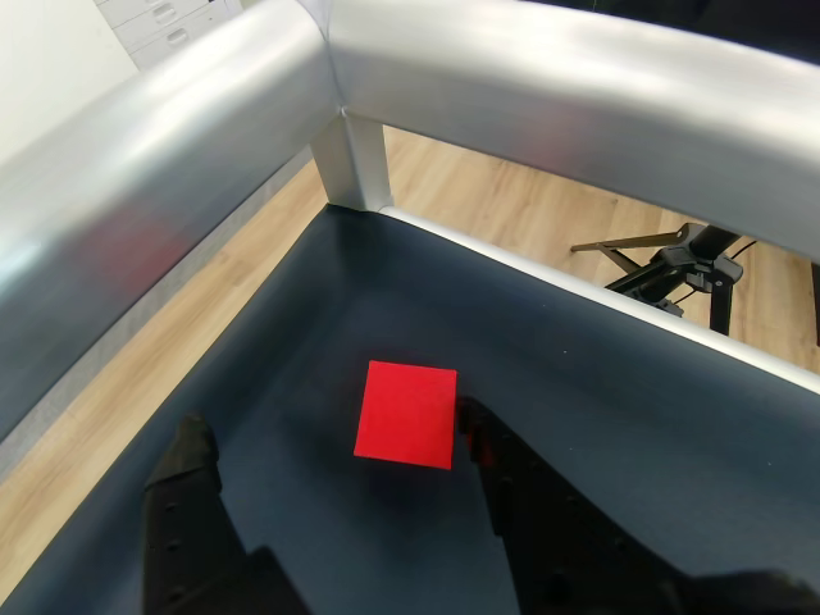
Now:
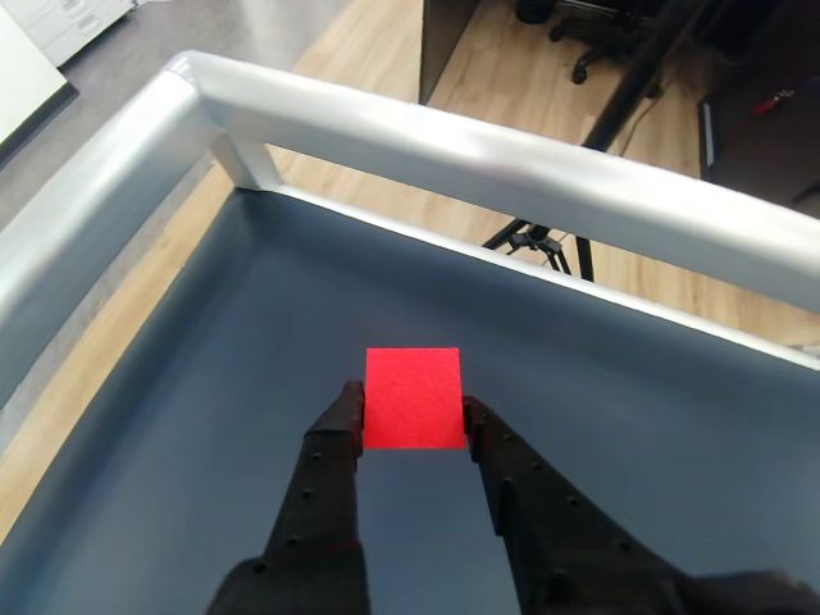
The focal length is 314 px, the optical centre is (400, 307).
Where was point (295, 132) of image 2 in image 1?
[481, 108]
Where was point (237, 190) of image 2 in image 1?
[331, 208]
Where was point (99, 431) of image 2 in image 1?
[73, 577]
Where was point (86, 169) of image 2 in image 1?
[107, 134]
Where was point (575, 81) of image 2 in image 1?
hidden
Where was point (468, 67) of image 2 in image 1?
hidden
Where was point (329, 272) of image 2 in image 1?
[463, 343]
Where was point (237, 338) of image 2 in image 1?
[310, 442]
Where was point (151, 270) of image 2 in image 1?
[205, 285]
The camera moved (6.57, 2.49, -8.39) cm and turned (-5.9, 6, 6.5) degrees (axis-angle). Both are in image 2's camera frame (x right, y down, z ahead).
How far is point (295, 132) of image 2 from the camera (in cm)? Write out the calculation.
Match in image 1: (481, 108)
Lens distortion: small
Corrected for the turn = (481, 108) rotated by (5.9, -6, -6.5) degrees = (426, 57)
Parallax in x = 426 − 295 = 131 px
Pixels from centre = 426 − 400 = 26 px
Depth = (focal length × move right − pixels from centre × move ahead) / parallax = (314 × 6.57 − 26 × (-8.39)) / 131 = (2062.98 − (-218.14)) / 131 = 2281.12 / 131 = 17.4 cm
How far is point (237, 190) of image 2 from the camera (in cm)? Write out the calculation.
Match in image 1: (331, 208)
Lens distortion: small
Corrected for the turn = (331, 208) rotated by (5.9, -6, -6.5) degrees = (279, 178)
Parallax in x = 279 − 237 = 42 px
Pixels from centre = 279 − 400 = -121 px
Depth = (focal length × move right − pixels from centre × move ahead) / parallax = (314 × 6.57 − (-121) × (-8.39)) / 42 = (2062.98 − 1015.19) / 42 = 1047.79 / 42 = 24.9 cm
